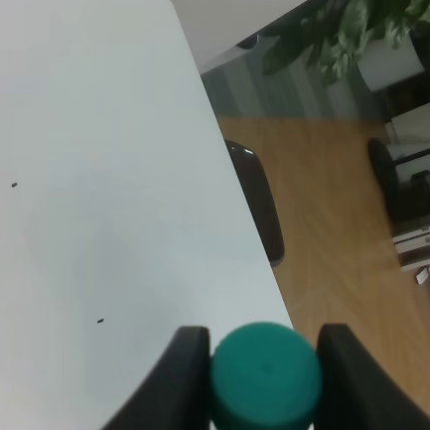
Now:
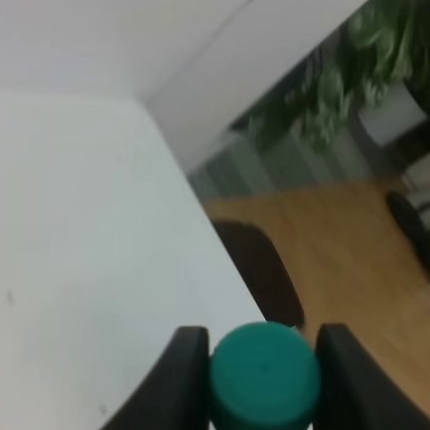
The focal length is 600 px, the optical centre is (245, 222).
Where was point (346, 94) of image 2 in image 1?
[367, 30]
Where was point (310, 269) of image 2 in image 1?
[284, 203]
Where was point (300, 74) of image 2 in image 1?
[323, 0]
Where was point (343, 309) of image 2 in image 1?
[308, 247]
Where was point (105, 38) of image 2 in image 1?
out of view
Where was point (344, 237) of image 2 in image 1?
[321, 177]
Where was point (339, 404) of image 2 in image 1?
on the gripper
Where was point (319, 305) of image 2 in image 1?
[286, 239]
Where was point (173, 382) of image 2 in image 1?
on the gripper
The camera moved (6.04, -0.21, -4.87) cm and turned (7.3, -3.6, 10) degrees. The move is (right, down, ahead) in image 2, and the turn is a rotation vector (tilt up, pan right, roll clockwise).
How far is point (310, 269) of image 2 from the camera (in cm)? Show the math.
Same point in image 1: (284, 203)
Lens distortion: small
With the camera's turn undone = (284, 203) rotated by (-7.3, 3.6, -10) degrees = (325, 269)
Parallax in x = 325 − 310 = 15 px
Pixels from centre = 325 − 245 = 80 px
Depth = (focal length × move right − pixels from centre × move ahead) ÷ parallax = (600 × 6.04 − 80 × (-4.87)) ÷ 15 = (3624 − (-389.6)) ÷ 15 = 4013.6 ÷ 15 = 267.6 cm
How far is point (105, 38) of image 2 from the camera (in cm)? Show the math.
Same point in image 1: out of view, so can't triangulate
Estimated depth ≈ 66.0 cm
